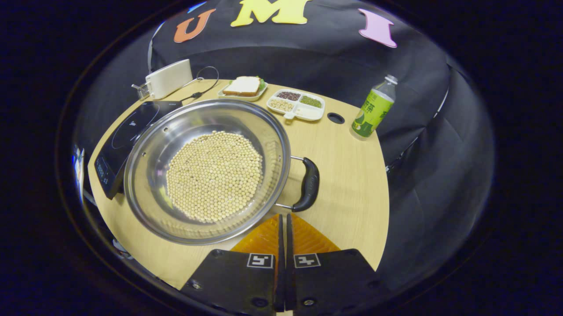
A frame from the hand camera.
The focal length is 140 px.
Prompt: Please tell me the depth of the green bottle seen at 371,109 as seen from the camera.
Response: 25.7 cm.

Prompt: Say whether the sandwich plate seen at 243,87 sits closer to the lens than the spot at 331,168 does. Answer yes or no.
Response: No.

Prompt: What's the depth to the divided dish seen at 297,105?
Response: 37.8 cm.

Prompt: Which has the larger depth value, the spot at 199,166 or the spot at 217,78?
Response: The spot at 217,78.

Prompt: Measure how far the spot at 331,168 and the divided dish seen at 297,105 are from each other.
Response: 23.5 cm.

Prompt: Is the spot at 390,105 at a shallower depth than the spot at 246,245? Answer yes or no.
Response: No.

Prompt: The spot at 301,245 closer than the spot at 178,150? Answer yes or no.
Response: Yes.

